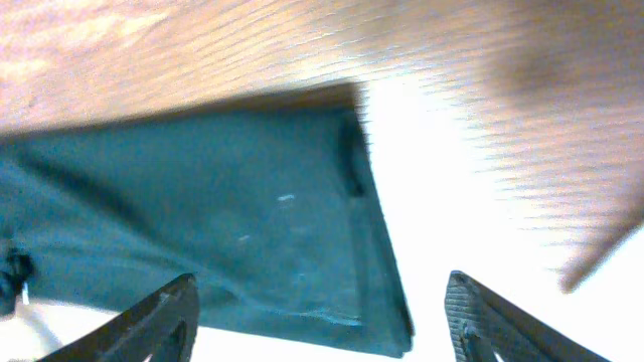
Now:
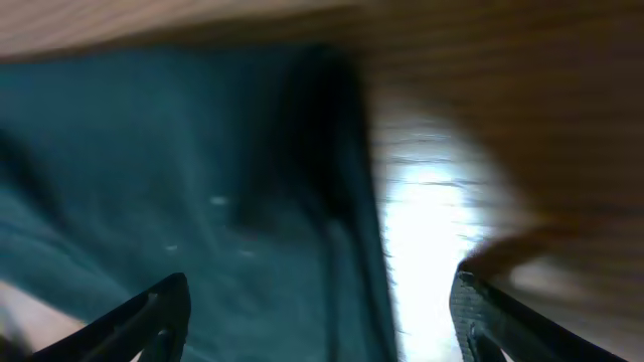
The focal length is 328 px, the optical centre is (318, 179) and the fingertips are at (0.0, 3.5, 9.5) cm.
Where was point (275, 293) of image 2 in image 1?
[321, 251]
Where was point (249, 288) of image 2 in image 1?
[304, 252]
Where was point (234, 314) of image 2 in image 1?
[294, 272]
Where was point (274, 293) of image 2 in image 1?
[321, 251]
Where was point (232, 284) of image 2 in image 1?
[292, 251]
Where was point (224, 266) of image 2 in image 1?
[287, 241]
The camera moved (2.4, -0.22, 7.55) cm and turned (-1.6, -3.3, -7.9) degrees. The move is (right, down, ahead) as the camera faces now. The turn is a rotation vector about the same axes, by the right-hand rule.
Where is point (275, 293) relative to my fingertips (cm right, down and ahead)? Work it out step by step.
In image 1: (321, 251)
Lens distortion: small
Corrected for the turn = (321, 251) rotated by (1.6, 3.3, 7.9) degrees = (331, 243)
Shift in x = 331 - 275 = 56 px
Pixels from centre = 331 - 318 = 13 px
Depth = (focal length * move right - pixels from centre * move ahead) / shift = (328 * 2.4 - 13 * 7.55) / 56 = (787.2 - 98.15) / 56 = 689.05 / 56 = 12.3 cm
Right of the camera = (x - centre x) * depth / focal length = (275 - 318) * 12.3 / 328 = -1.6 cm
Down from the camera = (y - centre y) * depth / focal length = (293 - 179) * 12.3 / 328 = 4.3 cm
Offset = (right, down, depth) - fingertips = (-1.6, 4.3, 12.3) - (0.0, 3.5, 9.5) = (-1.6, 0.8, 2.8) cm
If I closed now, would that point be between the fingertips? no
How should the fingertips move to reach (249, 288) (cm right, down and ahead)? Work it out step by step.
In image 1: (304, 252)
Lens distortion: small
Corrected for the turn = (304, 252) rotated by (1.6, 3.3, 7.9) degrees = (314, 241)
Shift in x = 314 - 249 = 65 px
Pixels from centre = 314 - 318 = -4 px
Depth = (focal length * move right - pixels from centre * move ahead) / shift = (328 * 2.4 - (-4) * 7.55) / 65 = (787.2 - (-30.2)) / 65 = 817.4 / 65 = 12.6 cm
Right of the camera = (x - centre x) * depth / focal length = (249 - 318) * 12.6 / 328 = -2.7 cm
Down from the camera = (y - centre y) * depth / focal length = (288 - 179) * 12.6 / 328 = 4.2 cm
Offset = (right, down, depth) - fingertips = (-2.7, 4.2, 12.6) - (0.0, 3.5, 9.5) = (-2.7, 0.7, 3.1) cm
If I closed now, would that point be between the fingertips? no
